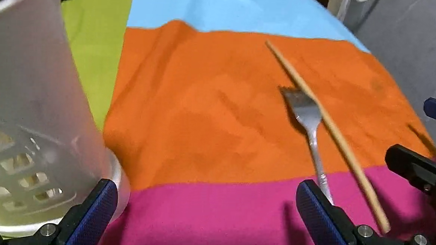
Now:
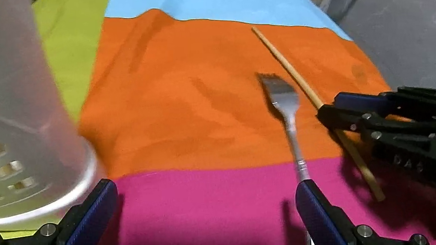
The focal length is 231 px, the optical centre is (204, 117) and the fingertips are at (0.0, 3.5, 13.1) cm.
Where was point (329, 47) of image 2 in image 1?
[348, 60]
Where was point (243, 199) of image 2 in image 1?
[264, 212]
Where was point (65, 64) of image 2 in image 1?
[88, 75]
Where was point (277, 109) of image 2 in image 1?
[300, 123]
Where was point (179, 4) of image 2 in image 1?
[201, 15]
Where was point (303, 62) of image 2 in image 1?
[324, 75]
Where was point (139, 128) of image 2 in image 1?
[163, 141]
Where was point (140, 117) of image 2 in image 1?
[164, 130]
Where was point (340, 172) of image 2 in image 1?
[359, 186]
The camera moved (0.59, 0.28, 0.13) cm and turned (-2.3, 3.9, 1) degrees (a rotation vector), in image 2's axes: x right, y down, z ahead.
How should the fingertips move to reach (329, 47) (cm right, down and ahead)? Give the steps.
In image 1: (348, 60)
Lens distortion: too large to triangulate
Estimated depth: about 25.3 cm
Right of the camera: about 15.9 cm
Down from the camera: about -8.9 cm
From the fingertips = (right, down, depth) - fingertips = (15.9, -8.9, 25.3) - (0.0, 3.5, 13.1) = (15.9, -12.4, 12.2) cm
Between the fingers? no
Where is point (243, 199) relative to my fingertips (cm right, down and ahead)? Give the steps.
In image 1: (264, 212)
Lens distortion: too large to triangulate
Estimated depth: about 13.2 cm
Right of the camera: about 2.3 cm
Down from the camera: about 5.0 cm
From the fingertips = (right, down, depth) - fingertips = (2.3, 5.0, 13.2) - (0.0, 3.5, 13.1) = (2.3, 1.5, 0.1) cm
Between the fingers? maybe
